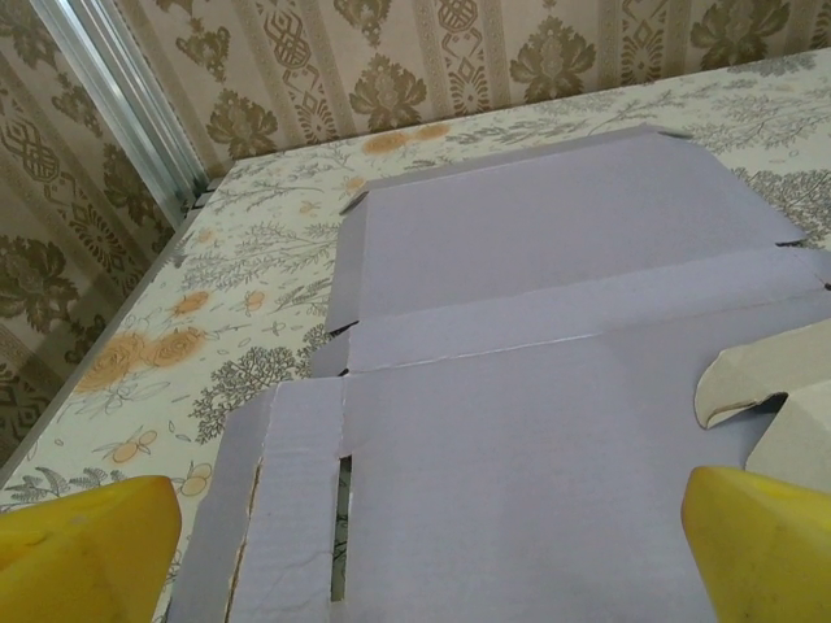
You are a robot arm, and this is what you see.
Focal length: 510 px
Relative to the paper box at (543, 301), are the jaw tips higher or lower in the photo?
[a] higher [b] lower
b
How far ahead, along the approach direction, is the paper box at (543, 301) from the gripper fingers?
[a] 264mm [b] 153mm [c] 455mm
b
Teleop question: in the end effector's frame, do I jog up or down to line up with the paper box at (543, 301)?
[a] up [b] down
b
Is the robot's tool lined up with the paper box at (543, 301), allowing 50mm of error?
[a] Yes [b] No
b
